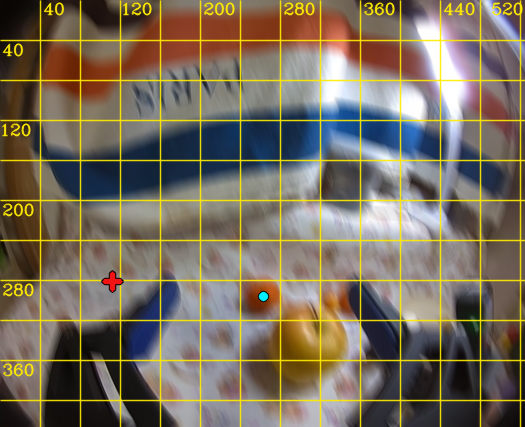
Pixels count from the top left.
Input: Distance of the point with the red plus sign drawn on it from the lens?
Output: approx. 26.2 centimetres
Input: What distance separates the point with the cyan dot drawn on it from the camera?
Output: approx. 25.8 centimetres
